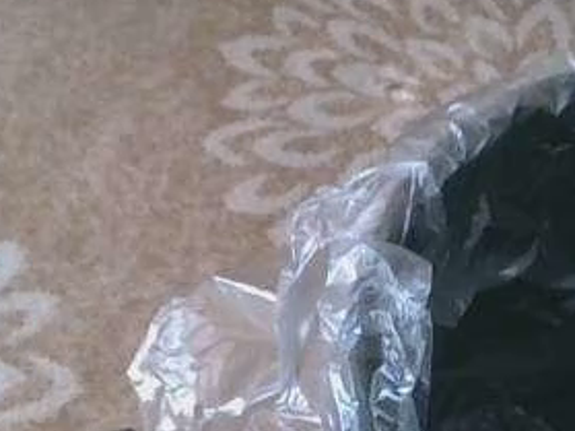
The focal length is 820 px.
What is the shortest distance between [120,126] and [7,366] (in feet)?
0.613

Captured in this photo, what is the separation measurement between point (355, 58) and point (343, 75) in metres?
0.020

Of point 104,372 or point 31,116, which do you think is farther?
point 31,116

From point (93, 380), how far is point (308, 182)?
0.188 meters

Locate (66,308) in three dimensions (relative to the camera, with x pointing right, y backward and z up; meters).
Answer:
(-0.129, -0.470, -0.055)

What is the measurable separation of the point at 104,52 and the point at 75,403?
0.911 feet

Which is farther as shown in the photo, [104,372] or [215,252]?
[215,252]

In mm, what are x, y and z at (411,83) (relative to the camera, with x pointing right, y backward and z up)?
(88, -587, 93)

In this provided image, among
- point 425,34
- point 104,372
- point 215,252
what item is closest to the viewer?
point 104,372

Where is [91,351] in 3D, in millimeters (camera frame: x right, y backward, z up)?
(-111, -454, -77)

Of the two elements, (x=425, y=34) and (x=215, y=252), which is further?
(x=425, y=34)

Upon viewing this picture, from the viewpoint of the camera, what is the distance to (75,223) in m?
0.508

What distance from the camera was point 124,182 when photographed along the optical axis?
529 millimetres

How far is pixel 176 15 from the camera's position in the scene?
628 mm

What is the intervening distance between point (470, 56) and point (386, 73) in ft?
0.216

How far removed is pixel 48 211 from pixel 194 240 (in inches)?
3.80

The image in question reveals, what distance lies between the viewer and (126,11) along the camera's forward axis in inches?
24.82

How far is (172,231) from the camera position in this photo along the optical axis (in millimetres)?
505

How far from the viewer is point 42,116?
1.845 ft

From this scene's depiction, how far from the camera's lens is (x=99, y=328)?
1.518 ft

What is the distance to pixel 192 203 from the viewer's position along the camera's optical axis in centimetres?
51.9

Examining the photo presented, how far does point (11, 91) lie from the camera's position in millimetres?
575

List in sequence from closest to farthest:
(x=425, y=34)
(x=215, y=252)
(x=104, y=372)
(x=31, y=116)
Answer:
(x=104, y=372) → (x=215, y=252) → (x=31, y=116) → (x=425, y=34)
